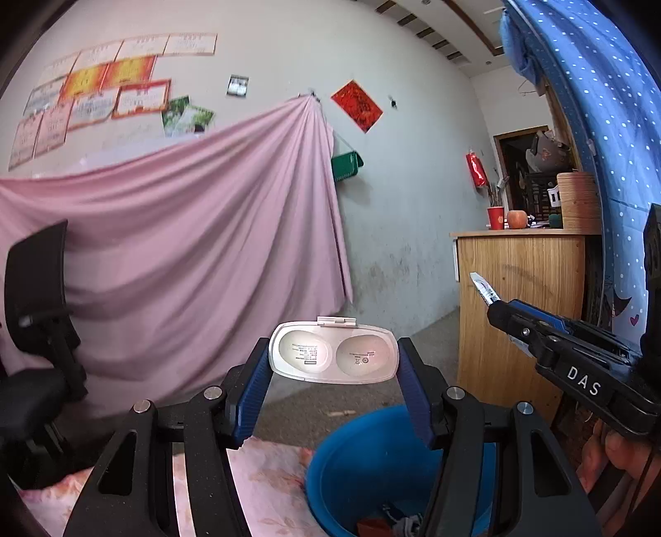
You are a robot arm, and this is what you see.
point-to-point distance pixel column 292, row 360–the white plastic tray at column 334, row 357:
1.8 cm
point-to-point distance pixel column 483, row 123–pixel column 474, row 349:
371.6 cm
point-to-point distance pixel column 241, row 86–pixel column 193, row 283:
99.4 cm
